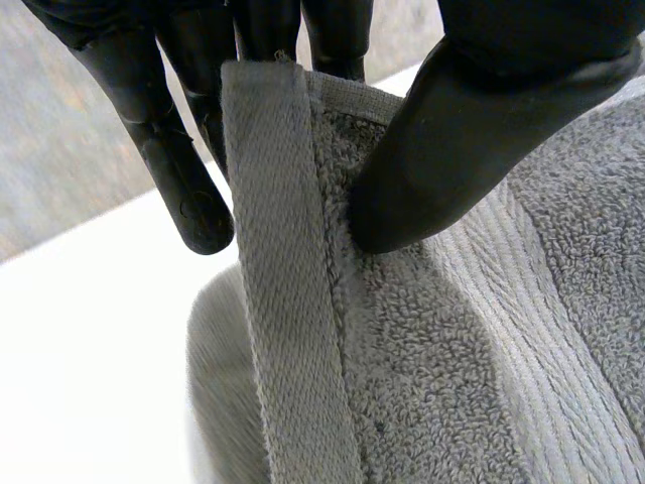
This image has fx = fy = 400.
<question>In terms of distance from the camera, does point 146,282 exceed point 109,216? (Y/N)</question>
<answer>N.</answer>
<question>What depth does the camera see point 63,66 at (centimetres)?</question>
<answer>45.6cm.</answer>
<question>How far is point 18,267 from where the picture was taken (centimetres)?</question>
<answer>48.2cm.</answer>
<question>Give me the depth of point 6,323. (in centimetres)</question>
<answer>37.5cm.</answer>
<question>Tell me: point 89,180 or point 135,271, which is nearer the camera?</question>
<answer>Point 135,271.</answer>
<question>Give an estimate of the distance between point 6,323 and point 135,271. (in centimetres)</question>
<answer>12.9cm.</answer>
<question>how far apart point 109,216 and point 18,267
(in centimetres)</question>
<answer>11.9cm.</answer>
